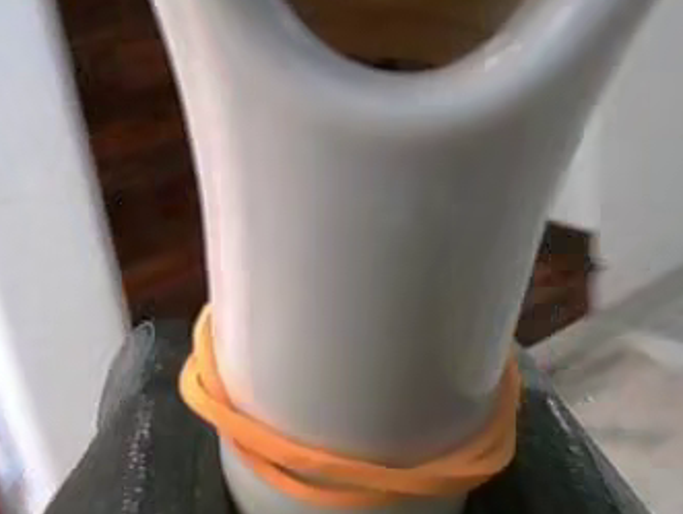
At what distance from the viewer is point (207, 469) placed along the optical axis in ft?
0.213

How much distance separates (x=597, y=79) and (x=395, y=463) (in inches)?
1.30

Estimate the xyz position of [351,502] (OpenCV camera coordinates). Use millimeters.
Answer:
(1, 17, 59)

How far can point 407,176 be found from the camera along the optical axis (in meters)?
0.061

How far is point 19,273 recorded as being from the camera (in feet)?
2.900

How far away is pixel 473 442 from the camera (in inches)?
2.39

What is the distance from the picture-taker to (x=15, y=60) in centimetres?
84.0

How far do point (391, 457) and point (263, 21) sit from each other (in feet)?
0.103

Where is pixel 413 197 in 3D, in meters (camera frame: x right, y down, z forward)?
(0.005, -0.004, 0.062)

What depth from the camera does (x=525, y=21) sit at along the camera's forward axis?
0.063m

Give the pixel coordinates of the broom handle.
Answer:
[368, 325]

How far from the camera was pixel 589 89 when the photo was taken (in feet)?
0.217

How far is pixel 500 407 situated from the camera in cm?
6.3
